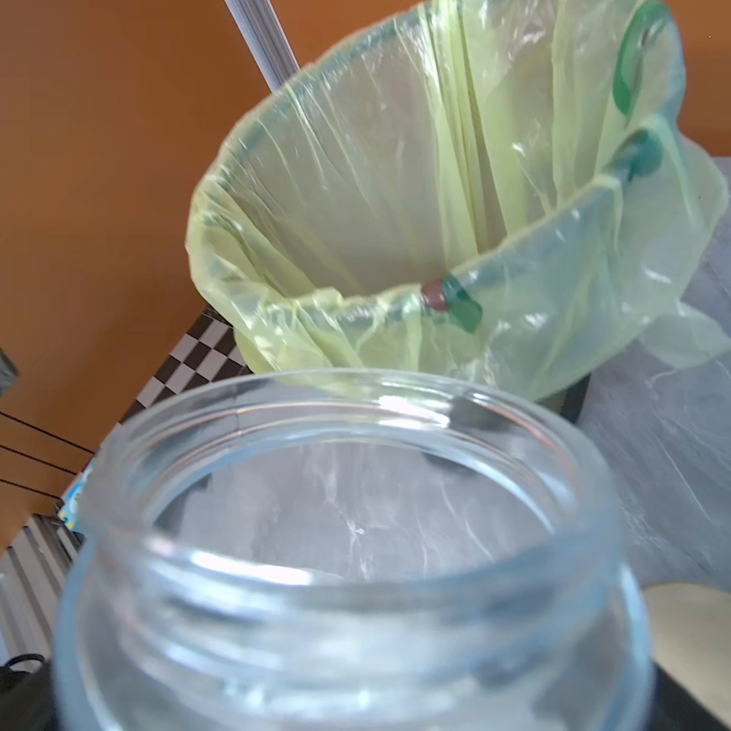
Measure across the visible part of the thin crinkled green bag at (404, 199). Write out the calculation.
Physical size ≈ 25.6 cm
Endpoints: (193, 199), (726, 199)
Size in the image = 726 − 193 = 533 px
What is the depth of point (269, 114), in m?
0.282
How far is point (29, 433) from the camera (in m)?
0.559
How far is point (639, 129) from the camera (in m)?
0.138
